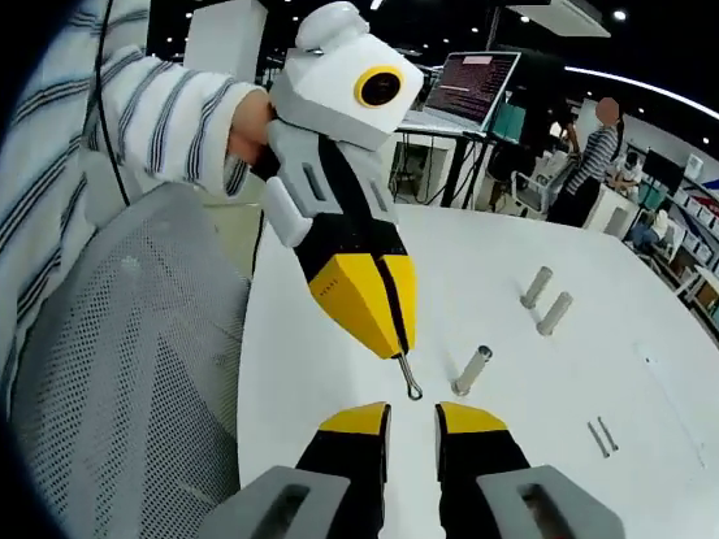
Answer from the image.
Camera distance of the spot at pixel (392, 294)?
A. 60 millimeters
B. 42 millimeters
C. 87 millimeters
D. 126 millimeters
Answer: D. 126 millimeters
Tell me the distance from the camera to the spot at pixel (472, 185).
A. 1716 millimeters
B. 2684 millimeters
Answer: A. 1716 millimeters
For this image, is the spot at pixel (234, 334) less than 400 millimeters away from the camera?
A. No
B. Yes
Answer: B. Yes
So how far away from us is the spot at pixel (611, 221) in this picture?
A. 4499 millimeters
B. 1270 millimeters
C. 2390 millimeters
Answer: C. 2390 millimeters
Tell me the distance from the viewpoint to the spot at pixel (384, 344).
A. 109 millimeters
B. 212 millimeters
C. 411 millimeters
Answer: A. 109 millimeters
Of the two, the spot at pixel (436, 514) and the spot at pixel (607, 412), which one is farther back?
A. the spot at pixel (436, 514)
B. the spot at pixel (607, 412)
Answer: B. the spot at pixel (607, 412)
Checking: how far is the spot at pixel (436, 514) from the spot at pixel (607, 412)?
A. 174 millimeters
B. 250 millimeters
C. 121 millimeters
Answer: B. 250 millimeters
